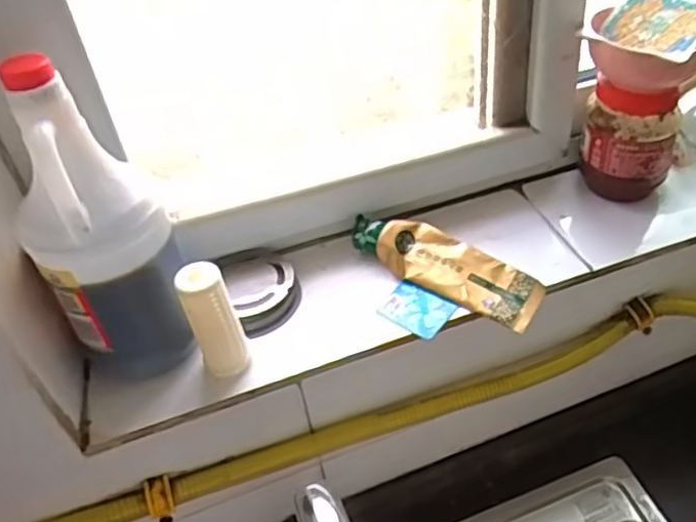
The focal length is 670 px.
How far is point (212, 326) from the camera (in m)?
0.455
